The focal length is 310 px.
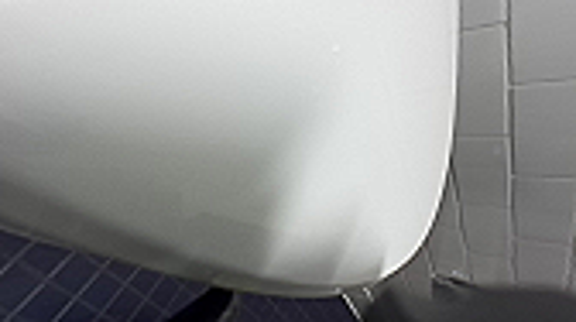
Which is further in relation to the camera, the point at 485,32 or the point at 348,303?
the point at 348,303

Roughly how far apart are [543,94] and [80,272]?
2.208 ft

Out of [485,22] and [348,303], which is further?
[348,303]

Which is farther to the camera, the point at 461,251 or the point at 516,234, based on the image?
the point at 461,251

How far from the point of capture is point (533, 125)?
1.285ft

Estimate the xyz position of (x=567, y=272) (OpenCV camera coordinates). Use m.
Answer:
(0.508, 0.184, 0.545)

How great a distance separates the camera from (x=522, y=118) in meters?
0.392

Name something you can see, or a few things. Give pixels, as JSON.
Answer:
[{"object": "toilet", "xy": [224, 128]}]

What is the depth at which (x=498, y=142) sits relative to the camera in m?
0.433

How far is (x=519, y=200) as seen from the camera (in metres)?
0.485

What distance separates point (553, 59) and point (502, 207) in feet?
0.878

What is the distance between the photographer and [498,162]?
1.497ft

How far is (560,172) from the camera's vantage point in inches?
16.54

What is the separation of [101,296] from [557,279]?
80.8cm

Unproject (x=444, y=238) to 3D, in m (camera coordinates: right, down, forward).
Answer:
(0.341, 0.146, 0.650)

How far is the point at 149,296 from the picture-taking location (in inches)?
21.65

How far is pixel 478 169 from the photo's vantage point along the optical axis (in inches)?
19.07

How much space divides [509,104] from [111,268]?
0.630 meters
